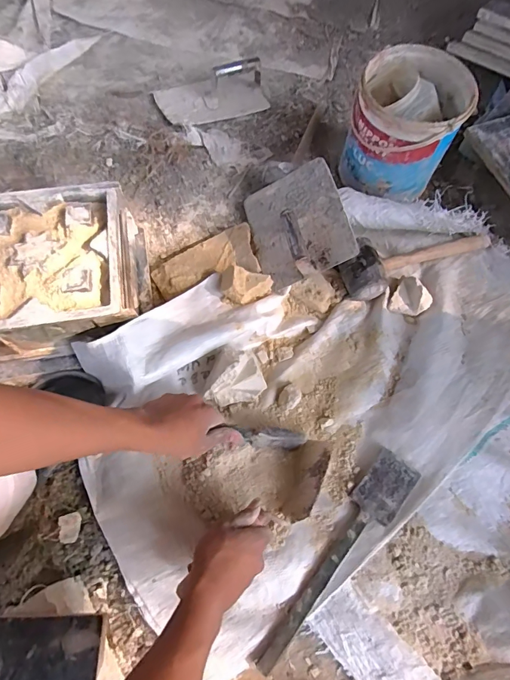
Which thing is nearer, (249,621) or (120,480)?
(249,621)

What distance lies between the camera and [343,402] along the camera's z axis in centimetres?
63.9

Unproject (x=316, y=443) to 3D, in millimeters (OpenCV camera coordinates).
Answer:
(91, 152, 596)

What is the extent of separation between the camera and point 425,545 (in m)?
0.55

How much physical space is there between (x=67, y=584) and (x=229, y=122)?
33.78 inches

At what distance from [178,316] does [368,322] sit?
12.62 inches

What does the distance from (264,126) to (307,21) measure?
17.61 inches

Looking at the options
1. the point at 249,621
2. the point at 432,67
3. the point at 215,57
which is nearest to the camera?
the point at 249,621

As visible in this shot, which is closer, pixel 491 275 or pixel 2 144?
pixel 491 275

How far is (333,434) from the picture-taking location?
625 millimetres

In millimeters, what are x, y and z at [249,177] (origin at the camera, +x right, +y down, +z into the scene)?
(-11, -328, 821)

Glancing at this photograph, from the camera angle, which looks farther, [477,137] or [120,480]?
[477,137]

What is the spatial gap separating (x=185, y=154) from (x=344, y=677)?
890mm

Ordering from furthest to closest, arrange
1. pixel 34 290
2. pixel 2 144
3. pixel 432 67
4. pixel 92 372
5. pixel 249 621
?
pixel 2 144 → pixel 432 67 → pixel 92 372 → pixel 34 290 → pixel 249 621

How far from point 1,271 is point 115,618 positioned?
488 mm

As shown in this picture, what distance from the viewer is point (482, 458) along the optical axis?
1.957 feet

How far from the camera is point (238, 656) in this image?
49.3 cm

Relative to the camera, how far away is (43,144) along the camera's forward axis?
831 millimetres

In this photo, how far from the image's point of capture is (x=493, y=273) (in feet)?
2.41

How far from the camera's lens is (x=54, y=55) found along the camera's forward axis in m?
0.92

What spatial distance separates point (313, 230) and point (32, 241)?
17.18 inches

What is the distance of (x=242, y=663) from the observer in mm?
493

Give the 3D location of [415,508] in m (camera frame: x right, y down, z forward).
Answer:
(0.223, 0.235, 0.564)
